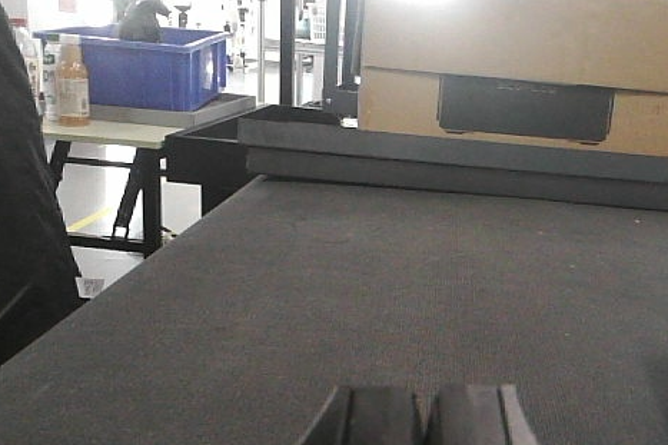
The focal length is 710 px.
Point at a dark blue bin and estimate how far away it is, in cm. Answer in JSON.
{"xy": [175, 75], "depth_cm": 179.5}
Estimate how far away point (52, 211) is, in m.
1.047
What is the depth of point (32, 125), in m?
1.048
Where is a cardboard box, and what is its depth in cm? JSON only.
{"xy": [518, 46], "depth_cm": 101.9}
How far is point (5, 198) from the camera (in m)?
0.972
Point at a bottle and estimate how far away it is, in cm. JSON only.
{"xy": [70, 72], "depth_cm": 164.7}
